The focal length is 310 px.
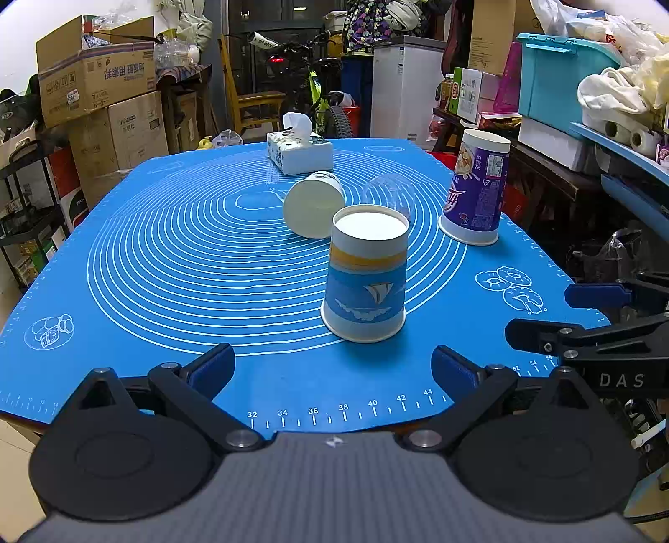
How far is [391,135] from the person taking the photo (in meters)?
1.621

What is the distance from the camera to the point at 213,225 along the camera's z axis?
14.49 inches

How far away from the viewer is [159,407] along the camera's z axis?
0.084 metres

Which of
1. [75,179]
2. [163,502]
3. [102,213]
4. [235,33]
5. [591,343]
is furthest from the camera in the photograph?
[235,33]

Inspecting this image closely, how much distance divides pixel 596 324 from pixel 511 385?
0.256m

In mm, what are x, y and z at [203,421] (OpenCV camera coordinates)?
(-32, 35, 64)

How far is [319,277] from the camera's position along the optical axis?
11.34 inches

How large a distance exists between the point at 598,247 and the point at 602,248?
0.018m

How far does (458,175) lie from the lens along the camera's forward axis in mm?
320

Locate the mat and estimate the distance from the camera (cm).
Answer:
(167, 259), 30.9 cm

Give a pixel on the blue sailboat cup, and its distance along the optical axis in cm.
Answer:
[366, 276], 19.9 cm

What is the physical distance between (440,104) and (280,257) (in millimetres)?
1281

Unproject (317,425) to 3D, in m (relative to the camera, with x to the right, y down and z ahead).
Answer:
(-0.011, 0.093, 0.175)

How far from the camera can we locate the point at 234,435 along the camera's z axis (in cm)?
6.0

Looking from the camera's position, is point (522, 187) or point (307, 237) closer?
point (307, 237)

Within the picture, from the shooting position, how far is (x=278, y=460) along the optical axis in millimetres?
52

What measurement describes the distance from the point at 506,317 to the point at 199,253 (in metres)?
0.315

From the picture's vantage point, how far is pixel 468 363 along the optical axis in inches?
4.28

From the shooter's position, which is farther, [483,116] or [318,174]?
[483,116]
